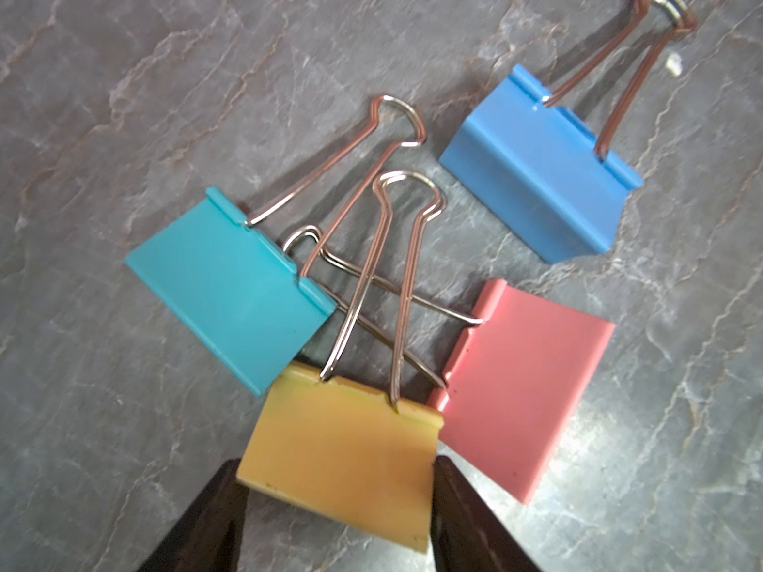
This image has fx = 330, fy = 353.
The worktop at pixel 25,150 and the yellow clip at pixel 340,432: which of them is farther from the lens?
Answer:
the worktop
The length of the yellow clip at pixel 340,432 is what? (in cm)
Answer:
about 5.0 cm
